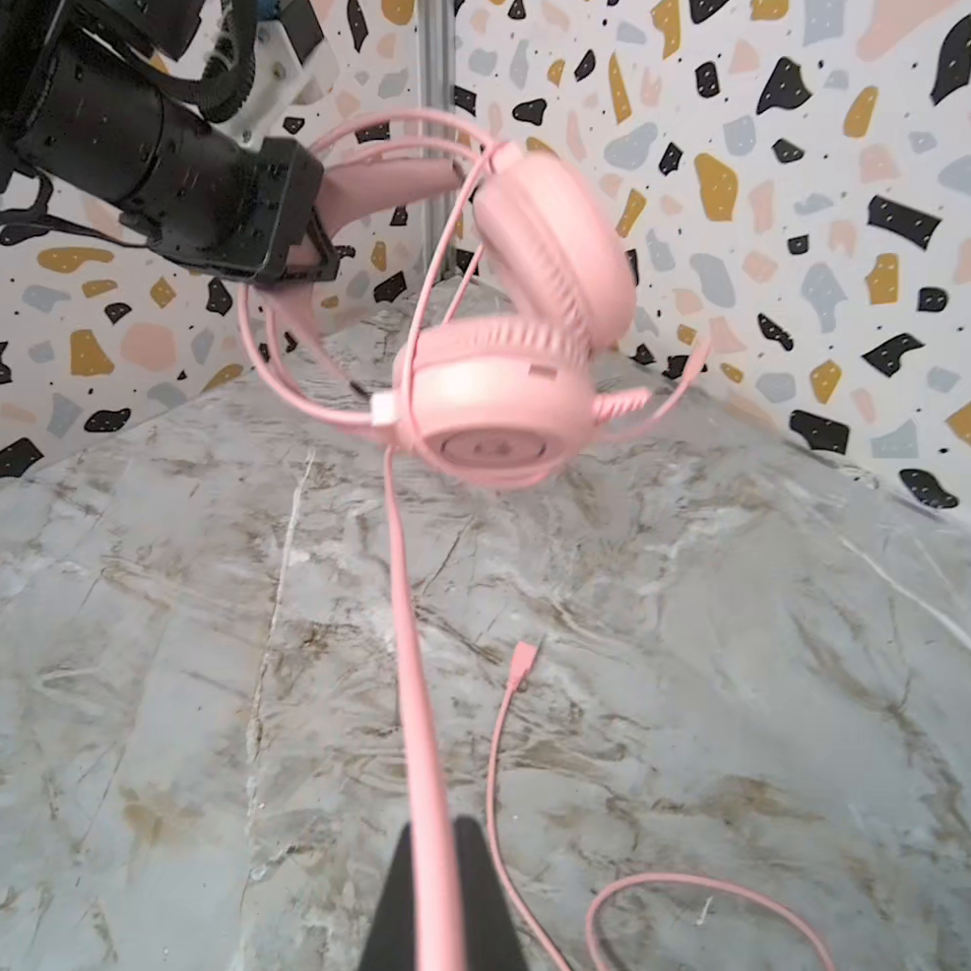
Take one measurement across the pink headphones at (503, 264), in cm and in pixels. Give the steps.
Physical size ≈ 15.2 cm
Edge pixels: (424, 460), (548, 154)
Size in pixels = √((548 - 424)² + (460 - 154)²) = 330 px
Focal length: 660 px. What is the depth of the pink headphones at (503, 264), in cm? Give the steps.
Distance from the camera = focal length × physical size / size in pixels = 660 × 15.2 / 330 = 30.4 cm
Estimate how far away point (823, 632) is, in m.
0.49
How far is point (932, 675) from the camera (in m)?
0.46
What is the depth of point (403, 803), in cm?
40.8
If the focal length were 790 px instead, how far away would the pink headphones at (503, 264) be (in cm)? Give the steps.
Distance from the camera = focal length × physical size / size in pixels = 790 × 15.2 / 330 = 36.4 cm
